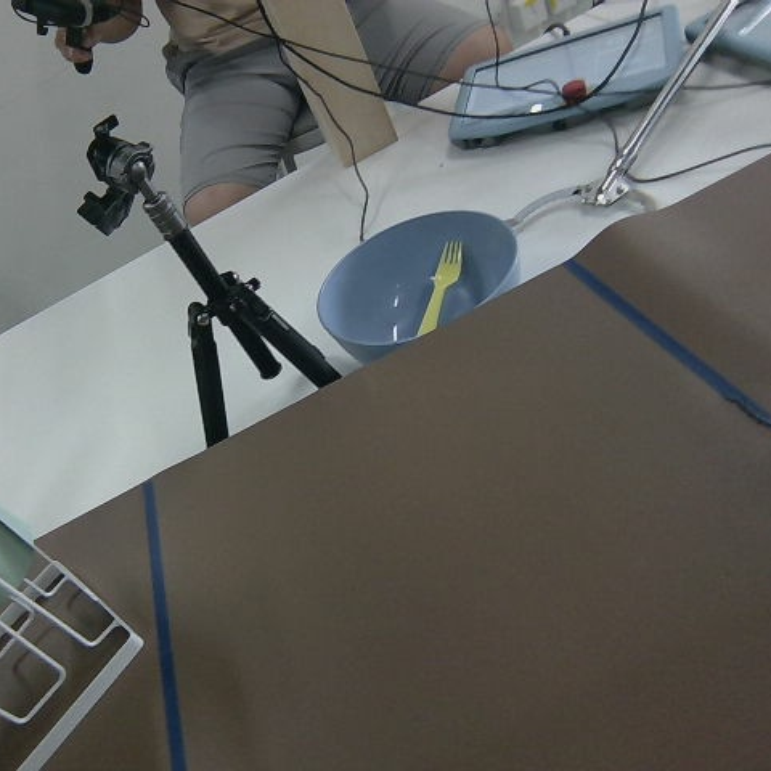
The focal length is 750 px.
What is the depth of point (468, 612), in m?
0.43
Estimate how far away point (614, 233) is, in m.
0.59
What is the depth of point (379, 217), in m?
0.99
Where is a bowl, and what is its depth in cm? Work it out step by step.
Pixel: (375, 297)
Endpoints: (322, 323), (510, 229)
Span in pixels = √((510 - 322)² + (323 - 229)²) = 210 px
Actual span ≈ 19.2 cm
Depth = focal length · actual span / span in pixels = 750 · 19.2 / 210 = 68.6 cm
